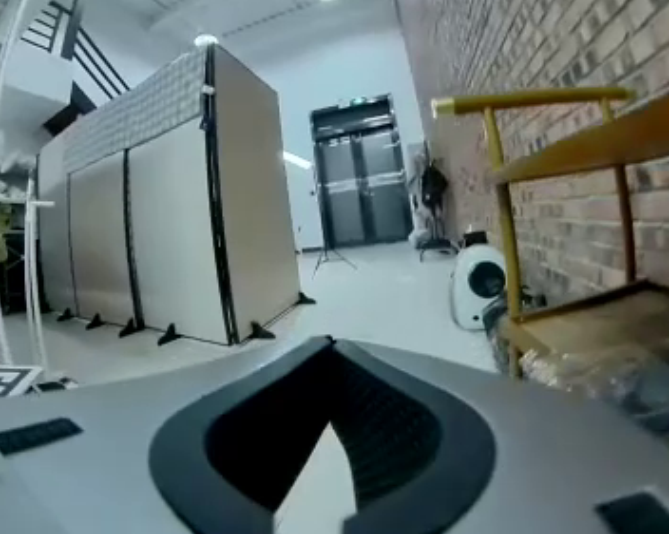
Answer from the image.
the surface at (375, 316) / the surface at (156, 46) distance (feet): 21.9
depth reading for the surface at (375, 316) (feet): 5.9
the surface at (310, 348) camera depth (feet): 0.4
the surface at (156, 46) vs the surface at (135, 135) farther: surface at (156, 46)
